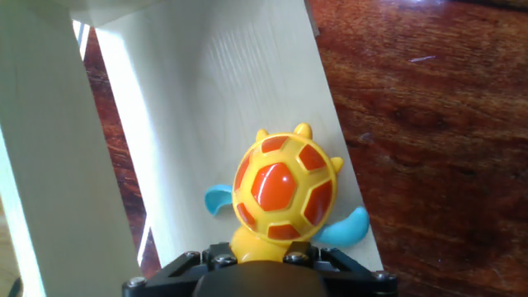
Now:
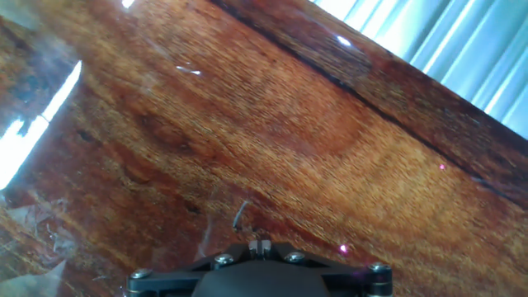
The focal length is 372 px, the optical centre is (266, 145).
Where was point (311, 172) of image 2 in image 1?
out of view
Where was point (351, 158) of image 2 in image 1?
out of view
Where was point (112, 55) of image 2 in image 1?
[351, 72]
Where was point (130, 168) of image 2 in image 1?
[400, 157]
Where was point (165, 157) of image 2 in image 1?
[427, 138]
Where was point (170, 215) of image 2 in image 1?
[449, 183]
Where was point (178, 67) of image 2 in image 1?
[411, 60]
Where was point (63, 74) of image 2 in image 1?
hidden
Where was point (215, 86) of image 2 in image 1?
[449, 63]
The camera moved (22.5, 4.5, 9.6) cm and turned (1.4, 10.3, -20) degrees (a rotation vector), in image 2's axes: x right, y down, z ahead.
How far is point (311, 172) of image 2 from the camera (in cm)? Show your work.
Match in image 1: out of view, so can't triangulate
Depth: about 41.5 cm
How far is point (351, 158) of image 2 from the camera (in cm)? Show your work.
Match in image 1: out of view, so can't triangulate
Depth: about 41.4 cm
